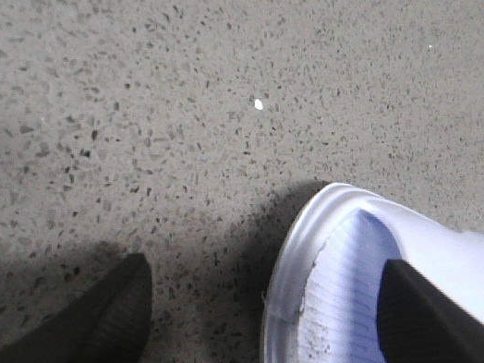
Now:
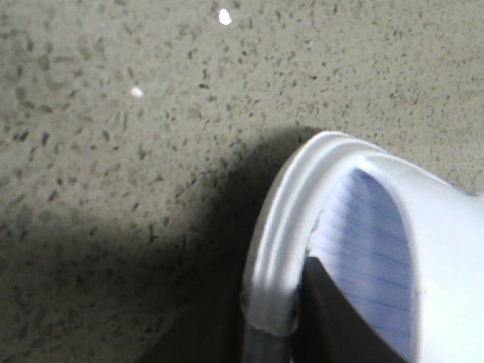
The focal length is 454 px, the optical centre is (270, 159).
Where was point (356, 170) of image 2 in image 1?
[359, 210]
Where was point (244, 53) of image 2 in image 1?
[273, 128]
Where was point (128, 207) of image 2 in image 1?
[200, 239]
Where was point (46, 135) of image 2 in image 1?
[149, 189]
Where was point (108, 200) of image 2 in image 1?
[187, 234]
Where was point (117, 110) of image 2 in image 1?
[191, 171]
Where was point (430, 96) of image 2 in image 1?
[424, 155]
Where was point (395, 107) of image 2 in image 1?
[394, 164]
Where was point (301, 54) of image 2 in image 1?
[315, 127]
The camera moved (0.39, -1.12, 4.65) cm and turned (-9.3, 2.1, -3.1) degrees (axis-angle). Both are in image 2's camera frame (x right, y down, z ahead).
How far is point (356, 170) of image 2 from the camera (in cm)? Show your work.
Match in image 1: (359, 210)
Lens distortion: small
Without the rotation = (359, 210) rotated by (9.3, -2.1, 3.1) degrees = (340, 140)
Parallax in y = 140 - 170 = -30 px
Pixels from centre = 140 - 159 = -19 px
Depth = (focal length * move down - pixels from centre * move ahead) / parallax = (454 * (-1.12) - (-19) * 4.65) / (-30) = (-508.48 - (-88.35)) / (-30) = -420.13 / (-30) = 14.0 cm
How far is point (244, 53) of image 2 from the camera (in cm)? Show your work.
Match in image 1: (273, 128)
Lens distortion: small
Without the rotation = (273, 128) rotated by (9.3, -2.1, 3.1) degrees = (260, 52)
Parallax in x = 260 - 244 = 16 px
Pixels from centre = 260 - 270 = -10 px
Depth = (focal length * move right - pixels from centre * move ahead) / parallax = (454 * 0.39 - (-10) * 4.65) / 16 = (177.06 - (-46.5)) / 16 = 223.56 / 16 = 14.0 cm
